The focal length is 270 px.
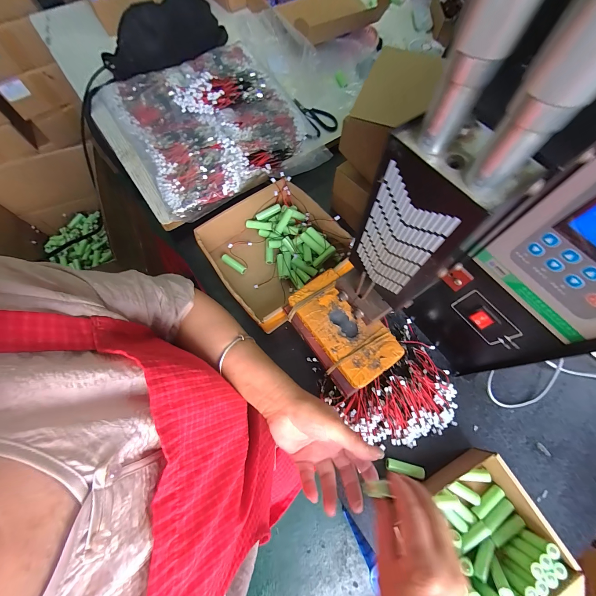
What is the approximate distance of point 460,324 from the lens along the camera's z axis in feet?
1.40

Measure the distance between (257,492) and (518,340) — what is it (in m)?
0.34

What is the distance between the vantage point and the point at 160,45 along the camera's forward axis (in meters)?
0.62

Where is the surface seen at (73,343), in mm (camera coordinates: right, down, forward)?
(-165, 34, 198)

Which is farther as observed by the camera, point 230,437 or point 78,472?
point 230,437

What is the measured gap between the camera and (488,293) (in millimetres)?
293

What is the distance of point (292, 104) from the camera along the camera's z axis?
55.5 cm

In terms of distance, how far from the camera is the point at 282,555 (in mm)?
939

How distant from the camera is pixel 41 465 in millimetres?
147

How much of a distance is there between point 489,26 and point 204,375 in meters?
0.29

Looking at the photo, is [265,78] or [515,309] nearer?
[515,309]

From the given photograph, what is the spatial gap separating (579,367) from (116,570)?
0.62 meters

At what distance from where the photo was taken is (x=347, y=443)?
0.905ft

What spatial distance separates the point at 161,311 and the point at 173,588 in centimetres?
23.1

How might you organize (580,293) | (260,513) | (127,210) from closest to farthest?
(580,293) → (260,513) → (127,210)

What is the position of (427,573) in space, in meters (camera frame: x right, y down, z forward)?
(0.095, 0.203, 0.198)

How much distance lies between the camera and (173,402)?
0.22m

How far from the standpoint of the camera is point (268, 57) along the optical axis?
2.345ft

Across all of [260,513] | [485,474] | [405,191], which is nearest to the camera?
[405,191]

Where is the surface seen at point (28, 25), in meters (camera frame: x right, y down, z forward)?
(-1.039, -1.052, 1.042)

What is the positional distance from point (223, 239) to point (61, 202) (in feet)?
2.04

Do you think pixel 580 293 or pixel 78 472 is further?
pixel 580 293

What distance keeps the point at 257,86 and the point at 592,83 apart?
60.5cm
